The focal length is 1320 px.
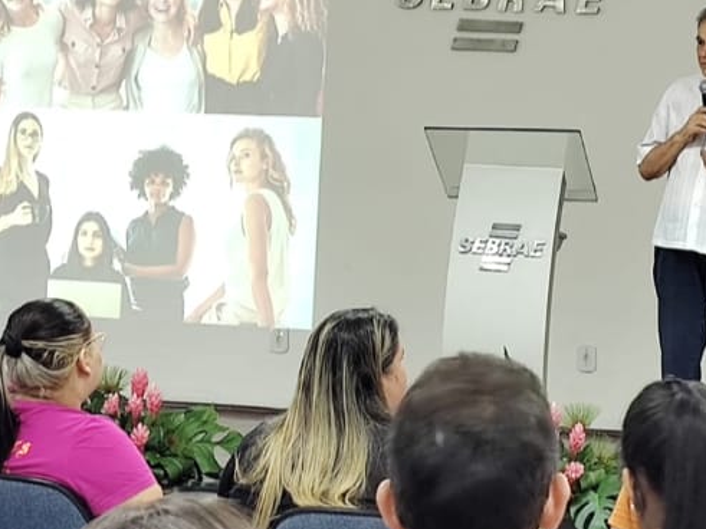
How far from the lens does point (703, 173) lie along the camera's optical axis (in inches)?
157

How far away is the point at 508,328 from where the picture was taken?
3.67m

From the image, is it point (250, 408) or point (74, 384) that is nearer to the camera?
point (74, 384)

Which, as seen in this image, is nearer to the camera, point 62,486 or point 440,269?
point 62,486

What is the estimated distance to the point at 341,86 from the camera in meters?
5.80

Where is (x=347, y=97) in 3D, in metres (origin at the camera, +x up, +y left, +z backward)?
(0.74, 0.02, -5.80)

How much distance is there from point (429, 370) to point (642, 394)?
1.05 ft

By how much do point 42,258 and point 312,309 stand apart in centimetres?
128

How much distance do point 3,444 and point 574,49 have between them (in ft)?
12.3

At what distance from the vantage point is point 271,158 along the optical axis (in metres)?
5.87

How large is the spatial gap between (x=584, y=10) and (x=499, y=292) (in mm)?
2252

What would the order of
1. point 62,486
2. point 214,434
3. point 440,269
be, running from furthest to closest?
1. point 440,269
2. point 214,434
3. point 62,486

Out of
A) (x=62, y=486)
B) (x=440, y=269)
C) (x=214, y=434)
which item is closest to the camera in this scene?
(x=62, y=486)

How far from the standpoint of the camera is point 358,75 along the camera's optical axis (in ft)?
19.0

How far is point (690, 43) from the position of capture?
546cm

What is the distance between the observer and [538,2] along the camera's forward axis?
18.3 feet

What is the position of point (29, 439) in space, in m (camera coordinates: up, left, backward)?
(-0.31, 0.58, -2.40)

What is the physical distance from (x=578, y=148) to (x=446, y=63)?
1946 millimetres

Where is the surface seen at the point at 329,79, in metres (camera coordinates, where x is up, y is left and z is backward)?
(0.81, 0.10, -5.80)

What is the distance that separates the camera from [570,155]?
388 cm

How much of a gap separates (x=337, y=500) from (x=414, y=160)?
143 inches

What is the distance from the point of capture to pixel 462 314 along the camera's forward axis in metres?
3.72
